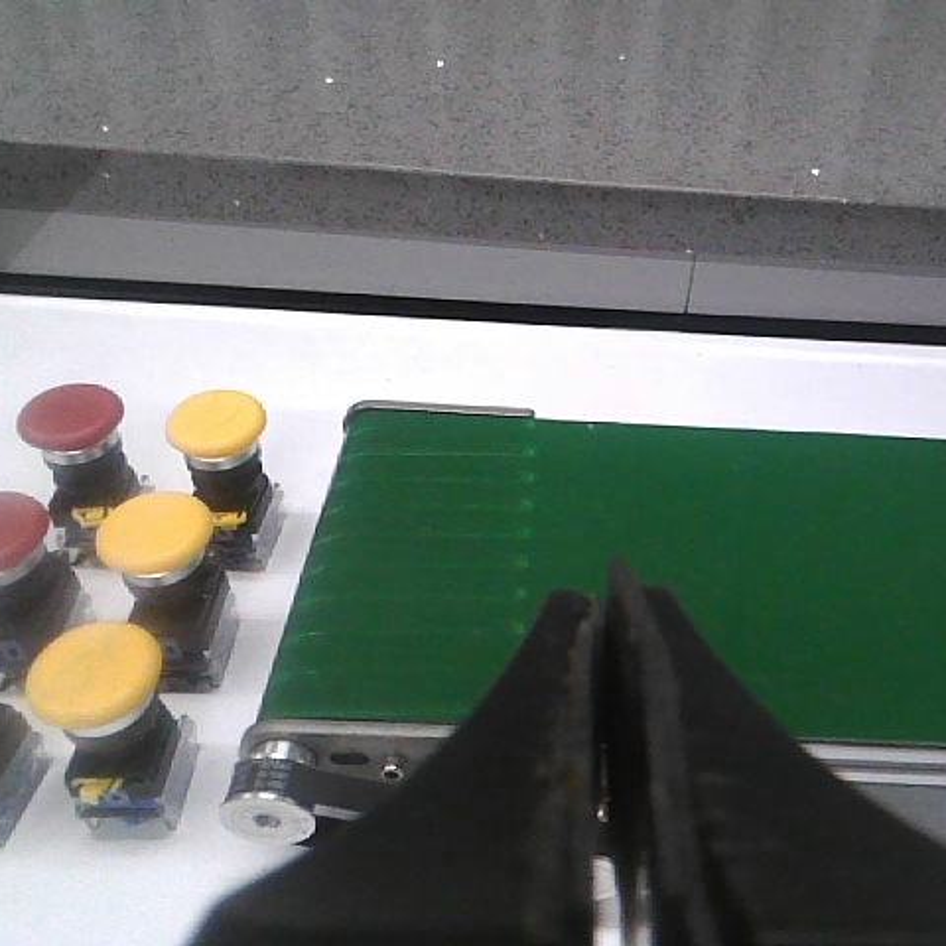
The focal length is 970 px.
Distance from the end of the fingers to the green conveyor belt located at (x=832, y=560), please.
(A) 26.5 cm
(B) 57.2 cm
A

left or right of the jaws: the yellow button located at (x=97, y=671)
(A) left
(B) right
A

Is the red cap located at (x=10, y=523) less than 20 cm away from the gripper tips or not?
(A) Yes
(B) No
B

8 cm forward along the gripper axis — would that still leave it short of the yellow button located at (x=97, y=671)?
(A) Yes
(B) No
A

